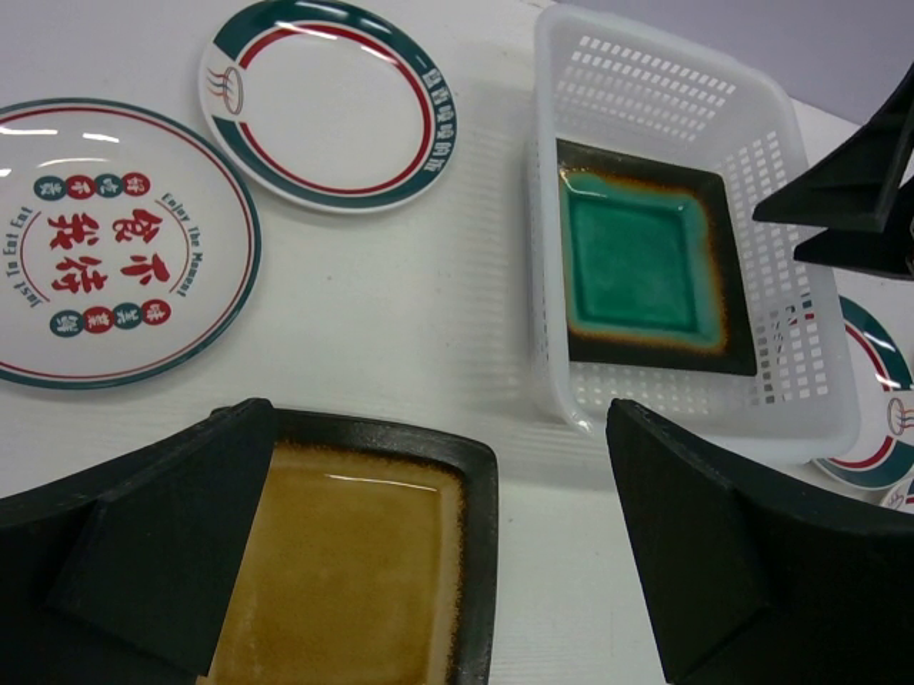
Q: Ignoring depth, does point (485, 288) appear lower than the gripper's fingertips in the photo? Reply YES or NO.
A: NO.
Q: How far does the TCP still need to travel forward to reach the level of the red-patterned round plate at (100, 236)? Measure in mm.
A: The red-patterned round plate at (100, 236): 206mm.
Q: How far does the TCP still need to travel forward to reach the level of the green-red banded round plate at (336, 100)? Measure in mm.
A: The green-red banded round plate at (336, 100): 360mm.
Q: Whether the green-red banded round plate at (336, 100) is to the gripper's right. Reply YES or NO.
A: NO
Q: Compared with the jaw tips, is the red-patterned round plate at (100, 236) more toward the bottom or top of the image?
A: The red-patterned round plate at (100, 236) is closer to the top edge than the jaw tips.
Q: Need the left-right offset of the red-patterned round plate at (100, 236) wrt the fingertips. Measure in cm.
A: It's 23.1cm left.
